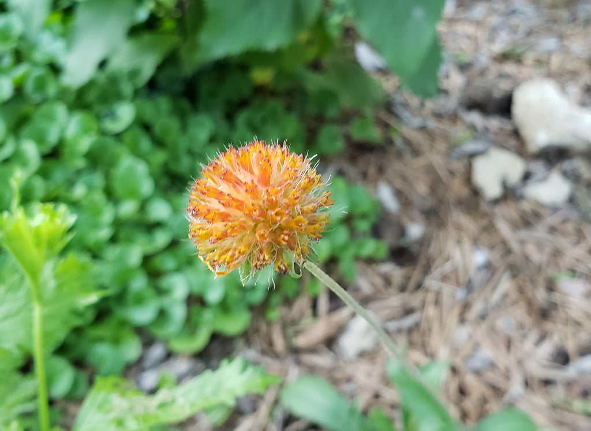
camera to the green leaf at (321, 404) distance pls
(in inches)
The camera is 10.2 in from the green leaf at (321, 404).
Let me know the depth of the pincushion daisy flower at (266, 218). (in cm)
The camera is 17.6 cm from the pincushion daisy flower at (266, 218).
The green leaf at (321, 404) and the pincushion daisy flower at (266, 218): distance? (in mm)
I get 110 mm.
